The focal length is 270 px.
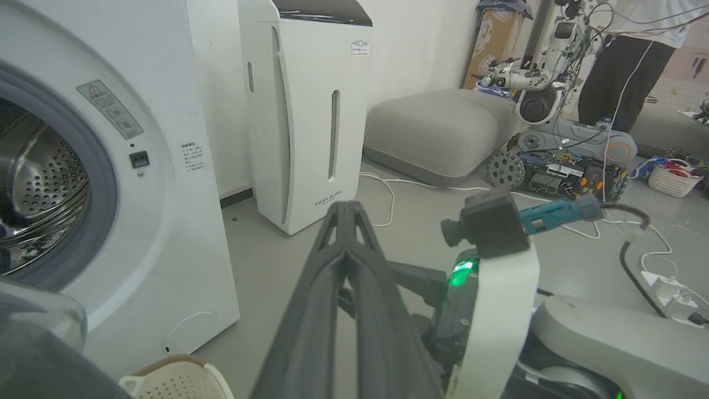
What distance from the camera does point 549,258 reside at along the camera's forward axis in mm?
1058

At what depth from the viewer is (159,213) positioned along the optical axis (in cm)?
43.7

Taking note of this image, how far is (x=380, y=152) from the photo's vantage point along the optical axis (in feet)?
5.042

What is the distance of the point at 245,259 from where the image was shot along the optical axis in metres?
0.884

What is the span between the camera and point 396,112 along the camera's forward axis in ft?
4.643

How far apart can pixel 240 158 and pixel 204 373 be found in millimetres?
775

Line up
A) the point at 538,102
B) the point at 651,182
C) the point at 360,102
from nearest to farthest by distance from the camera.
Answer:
the point at 360,102
the point at 538,102
the point at 651,182

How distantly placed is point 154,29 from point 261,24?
453 mm

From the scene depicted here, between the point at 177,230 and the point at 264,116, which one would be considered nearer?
the point at 177,230

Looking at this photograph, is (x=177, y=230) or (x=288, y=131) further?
(x=288, y=131)

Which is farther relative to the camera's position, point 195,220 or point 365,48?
point 365,48

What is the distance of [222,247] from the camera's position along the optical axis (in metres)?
0.537

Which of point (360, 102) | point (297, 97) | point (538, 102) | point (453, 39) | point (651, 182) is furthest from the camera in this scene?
point (453, 39)

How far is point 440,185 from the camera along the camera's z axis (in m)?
1.381

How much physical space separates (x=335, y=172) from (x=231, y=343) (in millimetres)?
609

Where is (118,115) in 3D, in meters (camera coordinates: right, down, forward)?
(-0.308, -0.102, 0.347)

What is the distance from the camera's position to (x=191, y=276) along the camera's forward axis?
0.511 metres

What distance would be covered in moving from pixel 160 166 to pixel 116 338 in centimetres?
31.2

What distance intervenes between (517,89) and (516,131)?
47.9cm

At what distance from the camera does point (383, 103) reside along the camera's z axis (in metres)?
1.534

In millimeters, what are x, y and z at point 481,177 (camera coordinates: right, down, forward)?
(742, -88, 1564)

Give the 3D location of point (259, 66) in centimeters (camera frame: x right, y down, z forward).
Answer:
(-26.3, -35.8, 76.3)

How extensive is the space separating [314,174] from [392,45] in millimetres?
1048
